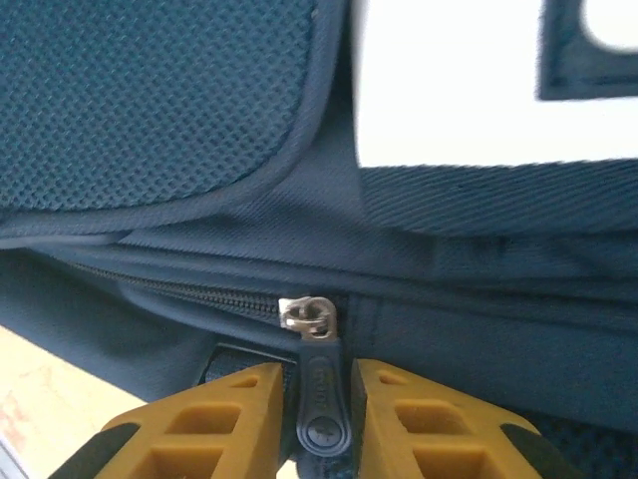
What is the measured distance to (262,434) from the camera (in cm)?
6.6

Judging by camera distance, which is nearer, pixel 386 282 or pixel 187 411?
pixel 187 411

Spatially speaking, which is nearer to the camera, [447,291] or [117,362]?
[447,291]

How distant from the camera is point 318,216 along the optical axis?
0.315 ft

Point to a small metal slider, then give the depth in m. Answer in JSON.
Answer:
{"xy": [307, 314], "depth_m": 0.102}

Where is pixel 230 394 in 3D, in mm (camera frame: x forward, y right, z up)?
(74, -16, -30)

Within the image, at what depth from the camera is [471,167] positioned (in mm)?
75

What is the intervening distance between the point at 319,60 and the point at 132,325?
0.097 meters

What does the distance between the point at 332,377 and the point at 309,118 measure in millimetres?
63

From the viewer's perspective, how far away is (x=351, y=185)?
0.299ft

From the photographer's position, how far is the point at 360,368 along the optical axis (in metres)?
0.085

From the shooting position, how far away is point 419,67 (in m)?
0.074

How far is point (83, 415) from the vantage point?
260 mm

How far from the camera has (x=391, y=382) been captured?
3.19 inches

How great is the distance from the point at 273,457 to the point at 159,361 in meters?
0.056

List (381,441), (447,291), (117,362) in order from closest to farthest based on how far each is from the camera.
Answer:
(381,441) < (447,291) < (117,362)

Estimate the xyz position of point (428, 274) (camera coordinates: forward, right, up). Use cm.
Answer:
(9.1, 2.6, -0.9)

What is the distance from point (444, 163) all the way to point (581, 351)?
0.175 feet
